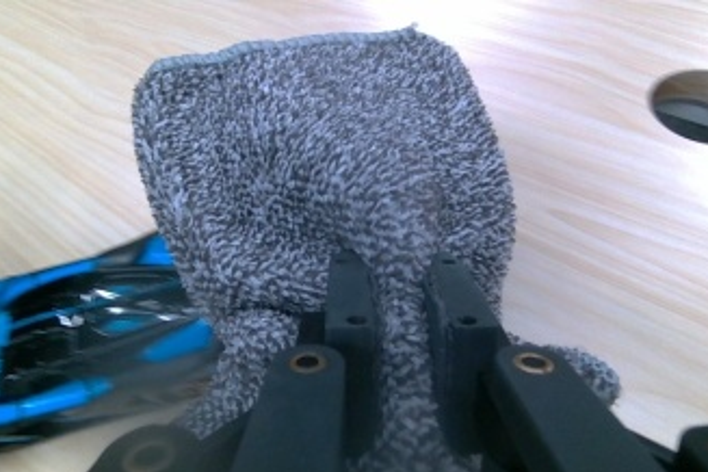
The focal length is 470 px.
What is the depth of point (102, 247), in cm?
22.5
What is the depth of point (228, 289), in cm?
10.5
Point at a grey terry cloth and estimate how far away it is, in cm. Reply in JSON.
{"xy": [317, 141], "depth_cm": 11.4}
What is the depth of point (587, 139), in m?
0.219
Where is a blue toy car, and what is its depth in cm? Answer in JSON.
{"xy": [53, 349], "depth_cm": 16.9}
